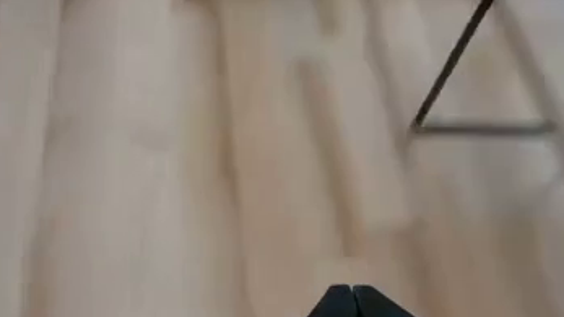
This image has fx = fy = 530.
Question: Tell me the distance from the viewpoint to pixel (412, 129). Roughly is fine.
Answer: 46 centimeters

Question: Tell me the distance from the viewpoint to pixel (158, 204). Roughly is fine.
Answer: 38 centimeters

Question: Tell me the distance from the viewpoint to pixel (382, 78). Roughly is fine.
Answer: 49 centimeters

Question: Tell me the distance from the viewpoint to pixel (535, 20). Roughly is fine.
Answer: 33 centimeters

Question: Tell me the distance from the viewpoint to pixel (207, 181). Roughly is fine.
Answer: 40 centimeters

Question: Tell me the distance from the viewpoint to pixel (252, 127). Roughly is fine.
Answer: 43 centimeters

